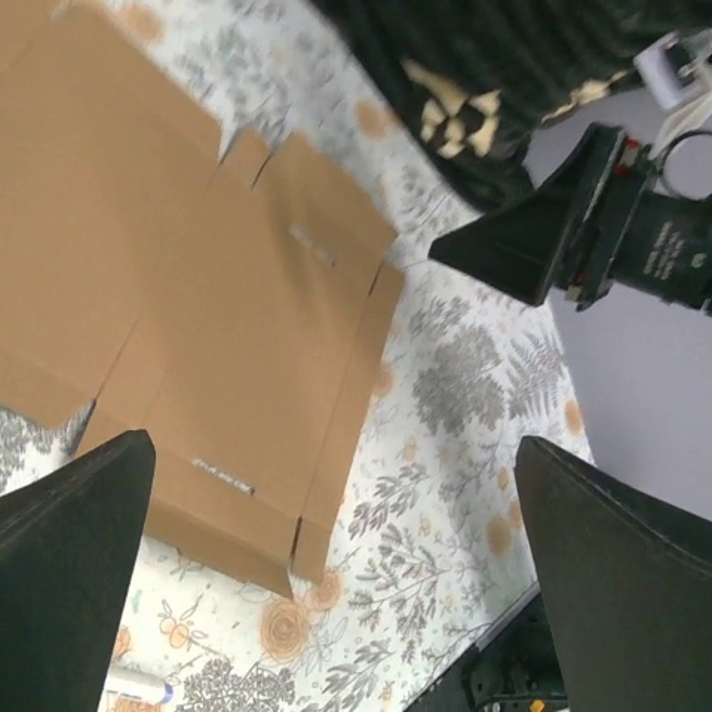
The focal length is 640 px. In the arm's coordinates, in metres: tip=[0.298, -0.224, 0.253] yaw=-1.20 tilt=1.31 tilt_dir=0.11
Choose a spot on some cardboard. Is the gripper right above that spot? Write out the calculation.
Cardboard: at (86, 266)
Spot straight below the gripper: (5, 513)
Offset right in the image ≈ 0.020 m
Offset up in the image ≈ 0.142 m
Image right, in the arm's axes = (cos(yaw), sin(yaw)) = (cos(-1.20), sin(-1.20)) = (0.362, -0.932)
Image up, in the arm's axes = (-sin(yaw), cos(yaw)) = (0.932, 0.362)
Move = offset right × image right + offset up × image up = 0.020 × (0.362, -0.932) + 0.142 × (0.932, 0.362) = (0.140, 0.033) m
Goal = tip + move = (0.298, -0.224) + (0.140, 0.033) = (0.438, -0.191) m
Distance to move = √(0.140² + 0.033²) = 0.144 m
Lined up (within 0.02 m)? 0.144 ≥ 0.02, so no
